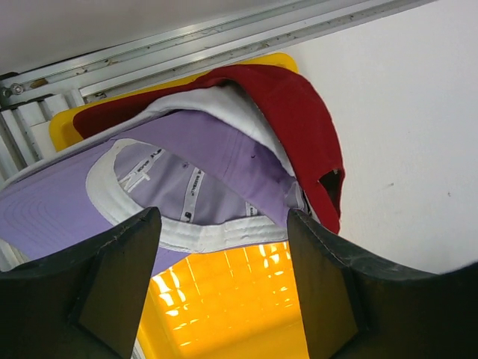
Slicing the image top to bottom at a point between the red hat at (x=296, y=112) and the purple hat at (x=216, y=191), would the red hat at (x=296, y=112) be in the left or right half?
right

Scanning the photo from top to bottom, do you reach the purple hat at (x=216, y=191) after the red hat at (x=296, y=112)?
yes

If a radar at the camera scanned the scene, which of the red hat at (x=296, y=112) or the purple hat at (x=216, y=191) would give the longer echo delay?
the purple hat

